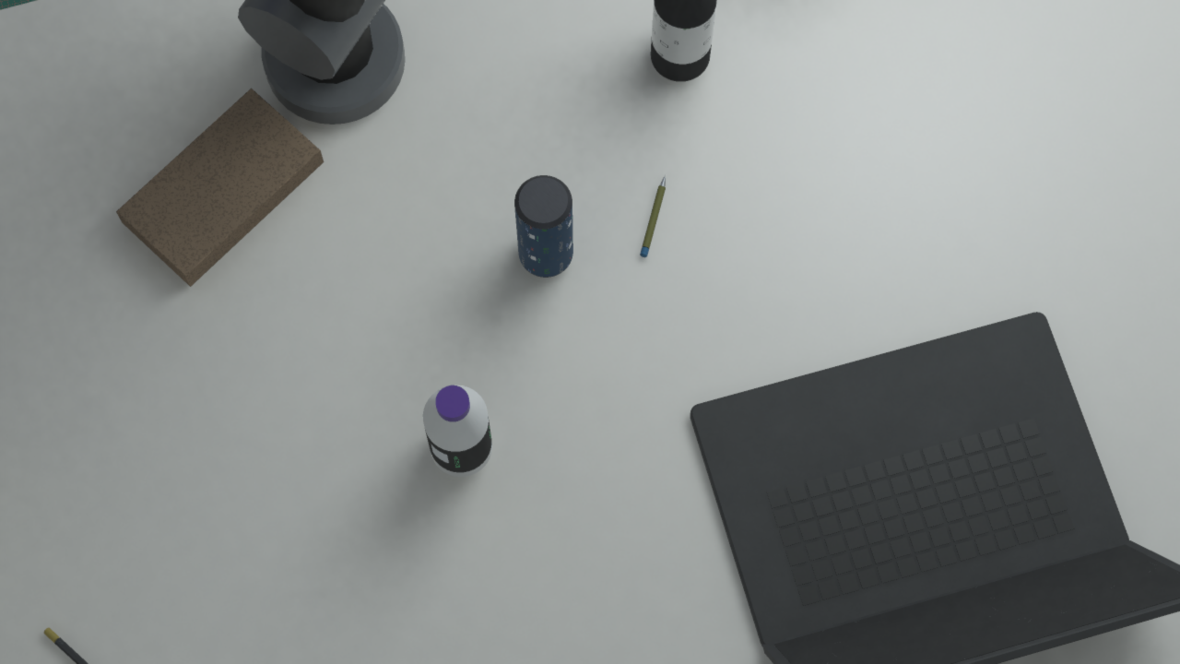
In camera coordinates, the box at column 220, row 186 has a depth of 2.09m.
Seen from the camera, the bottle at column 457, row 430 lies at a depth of 1.91m.
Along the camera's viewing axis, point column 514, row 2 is 2.19m out.
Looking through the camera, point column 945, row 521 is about 2.00m away.
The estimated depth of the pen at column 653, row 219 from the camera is 2.10m.
